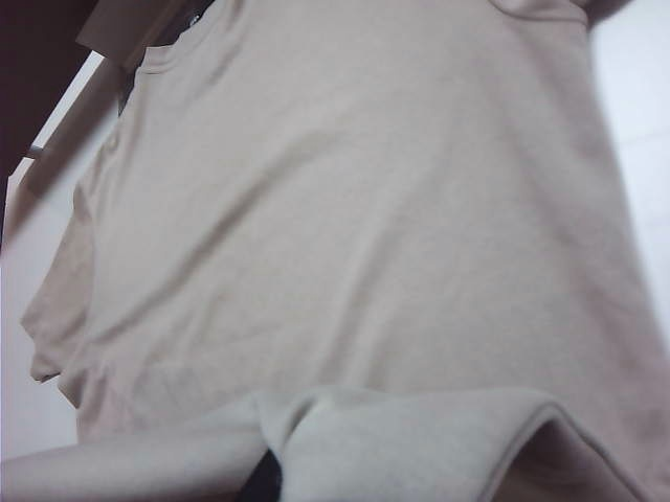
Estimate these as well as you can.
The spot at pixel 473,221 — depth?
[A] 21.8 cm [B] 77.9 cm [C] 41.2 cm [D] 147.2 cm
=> A
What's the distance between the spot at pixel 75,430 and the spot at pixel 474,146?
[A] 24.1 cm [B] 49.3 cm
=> B
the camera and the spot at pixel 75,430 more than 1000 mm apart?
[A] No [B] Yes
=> A
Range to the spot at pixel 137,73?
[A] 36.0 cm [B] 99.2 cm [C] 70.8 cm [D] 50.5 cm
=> D
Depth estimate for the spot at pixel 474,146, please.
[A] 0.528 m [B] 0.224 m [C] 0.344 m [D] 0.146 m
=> B
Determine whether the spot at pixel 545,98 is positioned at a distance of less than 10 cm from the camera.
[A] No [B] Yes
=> A
